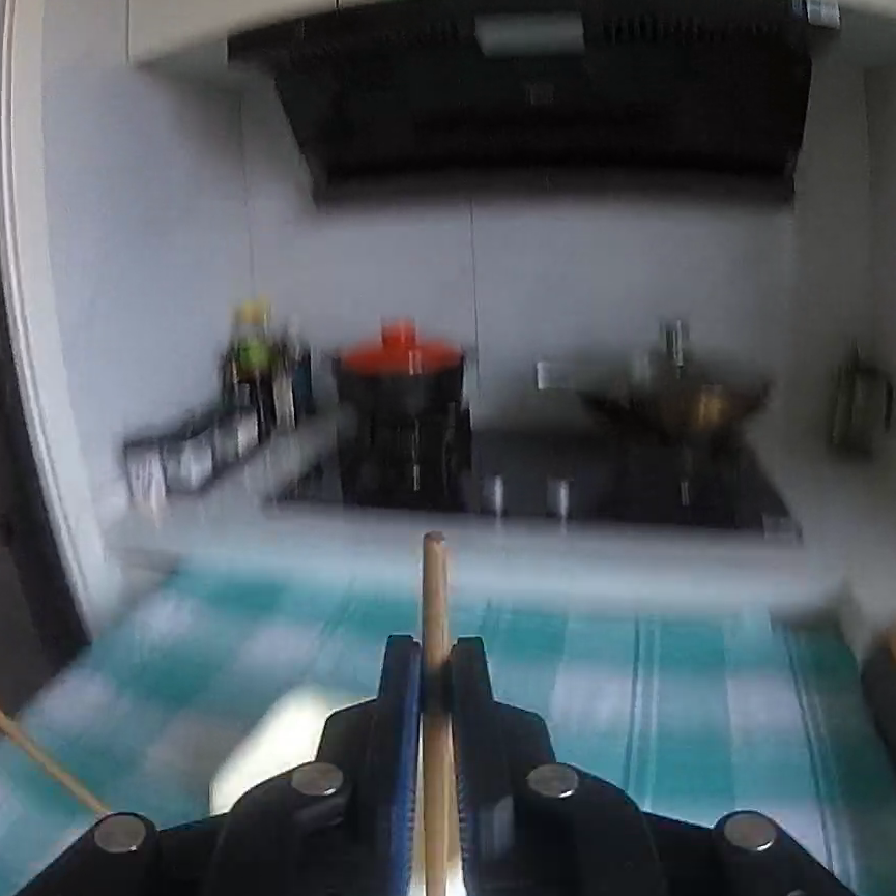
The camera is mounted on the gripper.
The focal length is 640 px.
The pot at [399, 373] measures 0.202 m across.
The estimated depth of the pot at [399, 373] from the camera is 0.929 m.
